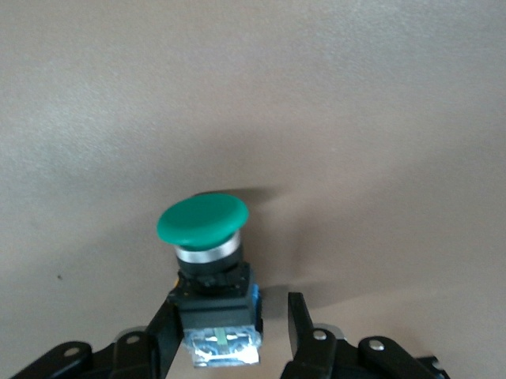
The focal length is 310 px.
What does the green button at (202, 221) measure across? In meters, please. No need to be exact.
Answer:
approximately 0.04 m
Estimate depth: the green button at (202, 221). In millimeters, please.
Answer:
approximately 123 mm
